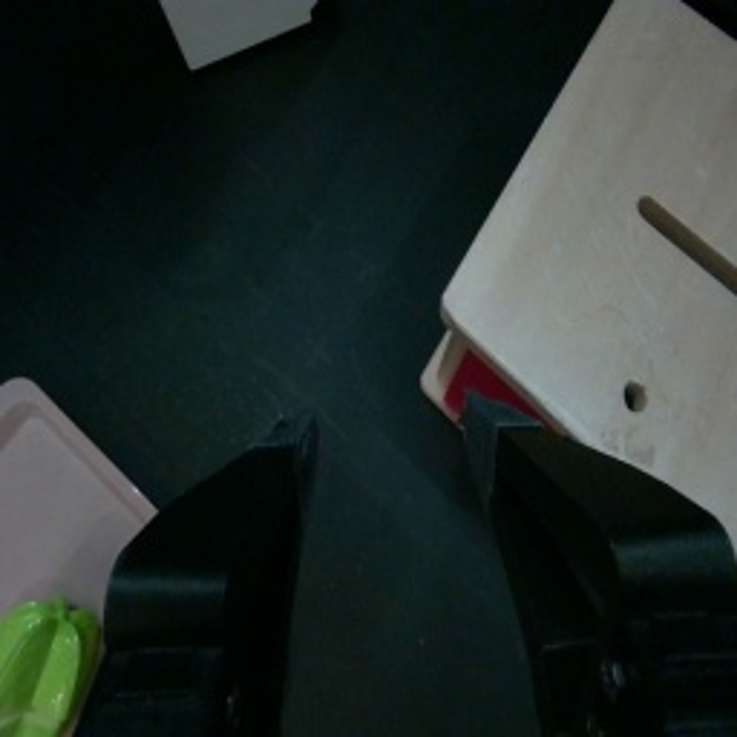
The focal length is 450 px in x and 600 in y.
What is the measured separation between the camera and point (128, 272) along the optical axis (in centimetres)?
29.7

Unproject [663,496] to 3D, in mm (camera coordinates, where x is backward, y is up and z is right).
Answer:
(-80, -17, 53)

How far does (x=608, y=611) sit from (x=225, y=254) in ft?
0.893

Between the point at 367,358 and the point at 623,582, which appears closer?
the point at 623,582

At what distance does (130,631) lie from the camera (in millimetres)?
70

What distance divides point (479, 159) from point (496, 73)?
0.054 metres

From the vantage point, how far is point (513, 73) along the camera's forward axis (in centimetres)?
31.0

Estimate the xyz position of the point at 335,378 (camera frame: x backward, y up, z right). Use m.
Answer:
(-0.272, -0.004, -0.019)

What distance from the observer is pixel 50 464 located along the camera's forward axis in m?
0.271

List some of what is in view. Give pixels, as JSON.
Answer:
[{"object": "pale slotted wooden lid", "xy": [617, 231]}]

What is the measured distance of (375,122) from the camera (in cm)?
30.9

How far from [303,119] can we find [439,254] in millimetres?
121

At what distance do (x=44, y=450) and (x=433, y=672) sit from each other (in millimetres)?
248

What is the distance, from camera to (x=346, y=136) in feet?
1.009

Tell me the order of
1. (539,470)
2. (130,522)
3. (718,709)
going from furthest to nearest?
(130,522), (539,470), (718,709)

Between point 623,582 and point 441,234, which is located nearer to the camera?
point 623,582

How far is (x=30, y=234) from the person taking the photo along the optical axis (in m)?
0.309

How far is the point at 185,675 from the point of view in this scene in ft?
0.224
